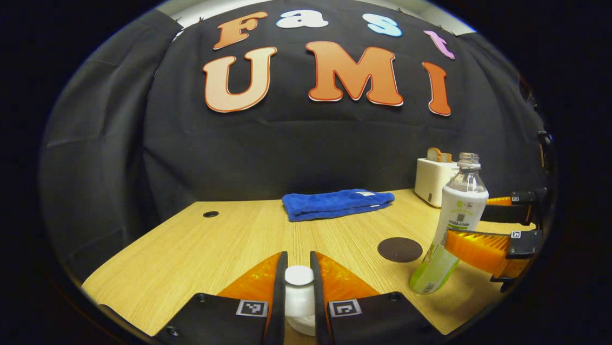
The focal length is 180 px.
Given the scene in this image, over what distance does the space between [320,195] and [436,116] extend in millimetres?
663

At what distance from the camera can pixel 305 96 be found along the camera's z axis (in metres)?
0.58

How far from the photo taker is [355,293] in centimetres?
7.7

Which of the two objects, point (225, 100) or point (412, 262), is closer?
point (412, 262)

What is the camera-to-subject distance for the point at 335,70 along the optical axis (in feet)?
1.81

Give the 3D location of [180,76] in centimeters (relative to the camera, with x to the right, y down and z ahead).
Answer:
(-55.2, -50.7, 50.9)

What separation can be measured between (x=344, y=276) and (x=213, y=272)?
0.905 ft

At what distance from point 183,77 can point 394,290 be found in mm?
1032

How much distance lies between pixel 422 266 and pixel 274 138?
23.82 inches

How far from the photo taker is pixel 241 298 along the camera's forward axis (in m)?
0.07

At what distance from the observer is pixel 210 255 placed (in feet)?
0.96

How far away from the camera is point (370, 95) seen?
56.8 cm

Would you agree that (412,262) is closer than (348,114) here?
Yes

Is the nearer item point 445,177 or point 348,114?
point 445,177

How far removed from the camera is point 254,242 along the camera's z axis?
14.41 inches

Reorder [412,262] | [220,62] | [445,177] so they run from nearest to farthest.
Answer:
[412,262] < [445,177] < [220,62]

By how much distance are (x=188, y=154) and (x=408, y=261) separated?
83.0 cm

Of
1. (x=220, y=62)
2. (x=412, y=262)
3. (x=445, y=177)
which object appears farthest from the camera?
(x=220, y=62)

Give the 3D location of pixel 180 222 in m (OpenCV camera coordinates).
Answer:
(-0.403, 0.182, 0.430)

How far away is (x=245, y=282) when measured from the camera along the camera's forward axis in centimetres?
8.7

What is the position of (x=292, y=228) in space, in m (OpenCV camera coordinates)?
(-0.035, 0.172, 0.448)

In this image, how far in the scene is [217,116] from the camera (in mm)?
588

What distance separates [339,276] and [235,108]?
681mm
